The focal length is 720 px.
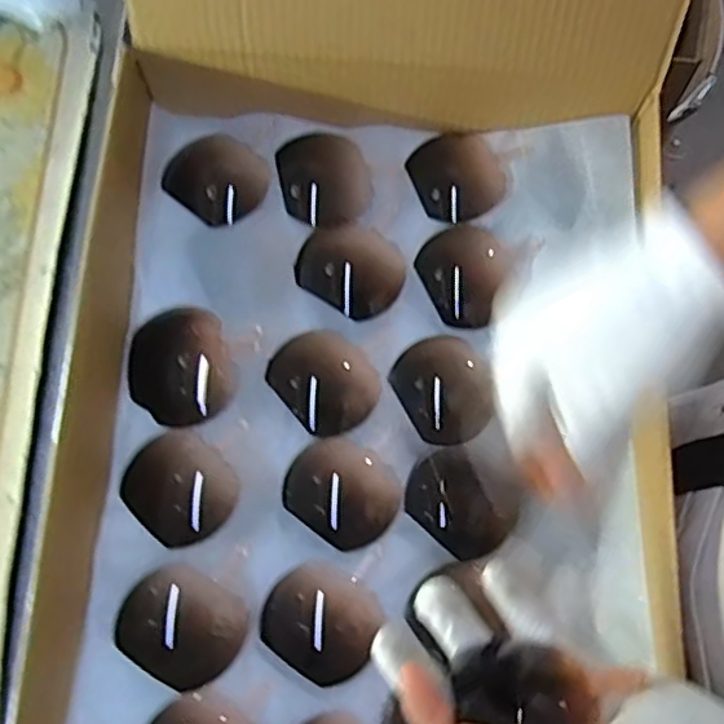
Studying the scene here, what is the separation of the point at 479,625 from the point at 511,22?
0.337 m

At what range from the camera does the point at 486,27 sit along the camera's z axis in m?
0.431

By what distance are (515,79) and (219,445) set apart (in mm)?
284

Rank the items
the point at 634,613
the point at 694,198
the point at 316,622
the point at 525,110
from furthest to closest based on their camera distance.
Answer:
the point at 694,198 → the point at 525,110 → the point at 316,622 → the point at 634,613

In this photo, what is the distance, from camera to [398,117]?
0.482 metres

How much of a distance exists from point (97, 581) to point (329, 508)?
13.4 centimetres

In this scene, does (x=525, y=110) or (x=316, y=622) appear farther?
(x=525, y=110)

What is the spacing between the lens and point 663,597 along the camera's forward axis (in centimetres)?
35.0

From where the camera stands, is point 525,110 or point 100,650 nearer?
point 100,650

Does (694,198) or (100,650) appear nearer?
(100,650)

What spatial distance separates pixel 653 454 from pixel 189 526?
270 mm

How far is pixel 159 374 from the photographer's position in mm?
464

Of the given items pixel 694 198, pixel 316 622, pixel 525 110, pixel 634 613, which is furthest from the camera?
pixel 694 198

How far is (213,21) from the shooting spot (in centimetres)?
43.8

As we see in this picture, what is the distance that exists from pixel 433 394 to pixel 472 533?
0.094m

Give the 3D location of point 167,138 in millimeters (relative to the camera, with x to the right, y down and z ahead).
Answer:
(-122, -141, 487)

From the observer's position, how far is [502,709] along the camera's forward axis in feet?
0.965

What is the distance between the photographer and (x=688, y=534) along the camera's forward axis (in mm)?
385

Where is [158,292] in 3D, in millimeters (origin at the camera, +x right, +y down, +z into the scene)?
(-123, -41, 460)

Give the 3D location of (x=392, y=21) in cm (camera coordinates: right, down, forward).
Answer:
(1.9, -19.4, 43.1)

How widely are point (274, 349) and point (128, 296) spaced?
9.1 centimetres

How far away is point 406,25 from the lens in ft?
1.416

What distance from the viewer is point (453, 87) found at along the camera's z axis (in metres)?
0.455
